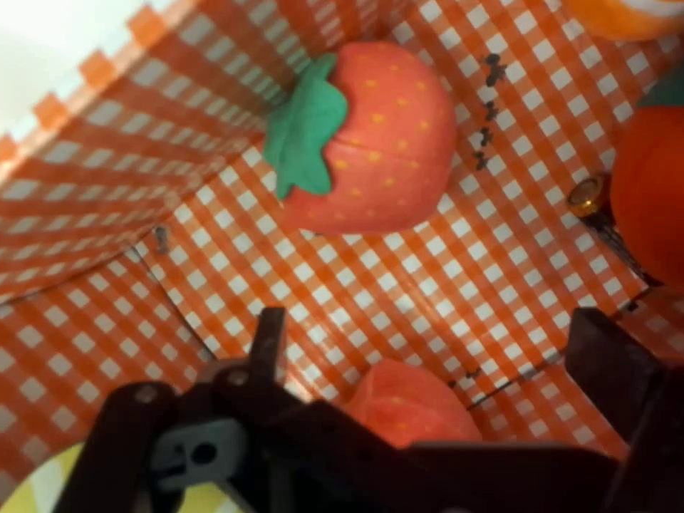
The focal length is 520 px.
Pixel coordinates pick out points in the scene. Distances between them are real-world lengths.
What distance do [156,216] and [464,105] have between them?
0.356 ft

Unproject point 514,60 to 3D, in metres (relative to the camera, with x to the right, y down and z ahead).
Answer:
(0.055, -0.063, 0.171)

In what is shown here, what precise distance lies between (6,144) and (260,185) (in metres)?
0.101

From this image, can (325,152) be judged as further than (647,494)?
Yes

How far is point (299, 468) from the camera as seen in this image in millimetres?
90

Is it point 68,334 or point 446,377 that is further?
point 446,377

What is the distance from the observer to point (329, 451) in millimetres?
86

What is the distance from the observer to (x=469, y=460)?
0.093m

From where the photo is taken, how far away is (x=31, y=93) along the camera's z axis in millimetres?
177

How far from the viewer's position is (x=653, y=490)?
0.076 meters

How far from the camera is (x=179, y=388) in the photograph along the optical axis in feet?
0.569

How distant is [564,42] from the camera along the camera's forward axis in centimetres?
16.9

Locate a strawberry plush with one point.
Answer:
[387, 142]

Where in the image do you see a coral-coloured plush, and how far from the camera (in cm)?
[412, 406], 15.6 cm

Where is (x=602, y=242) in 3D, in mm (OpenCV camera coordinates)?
(91, -5, 187)

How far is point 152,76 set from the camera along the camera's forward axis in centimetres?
9.0

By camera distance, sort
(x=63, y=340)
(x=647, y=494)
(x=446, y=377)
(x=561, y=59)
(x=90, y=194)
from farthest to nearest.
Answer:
(x=446, y=377) > (x=561, y=59) > (x=63, y=340) > (x=90, y=194) > (x=647, y=494)

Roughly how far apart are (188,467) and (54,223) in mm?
62

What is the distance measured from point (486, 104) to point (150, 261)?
0.129 metres
